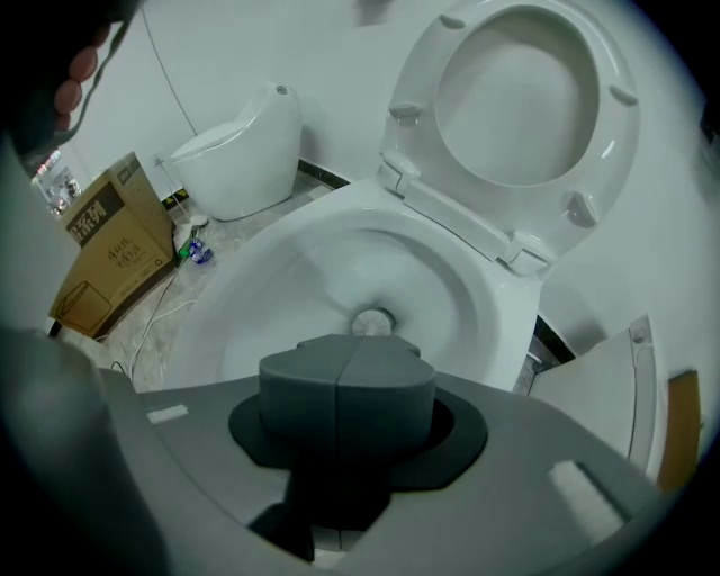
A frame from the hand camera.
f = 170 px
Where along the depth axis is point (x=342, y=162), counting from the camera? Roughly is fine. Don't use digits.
Eighty-three centimetres
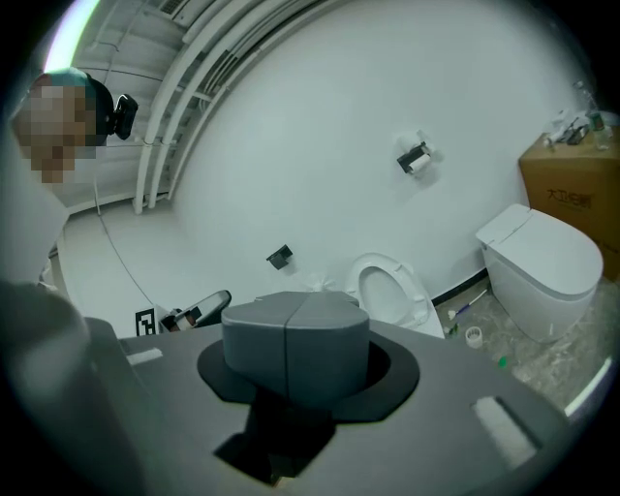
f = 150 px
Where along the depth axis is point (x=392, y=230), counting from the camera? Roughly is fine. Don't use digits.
Eighty-seven centimetres
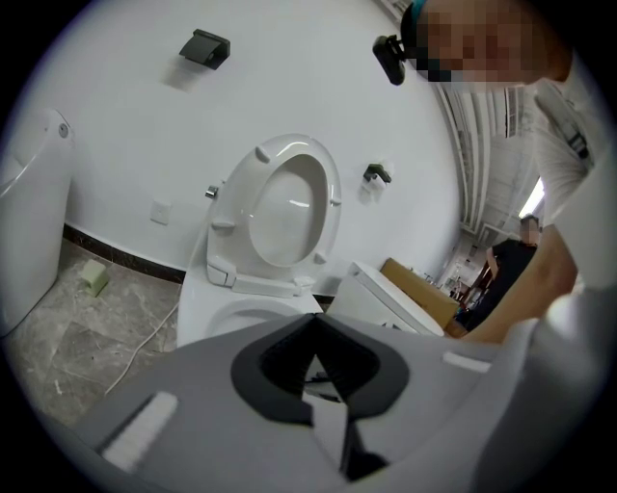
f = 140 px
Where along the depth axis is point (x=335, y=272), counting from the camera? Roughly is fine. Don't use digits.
One hundred fourteen centimetres
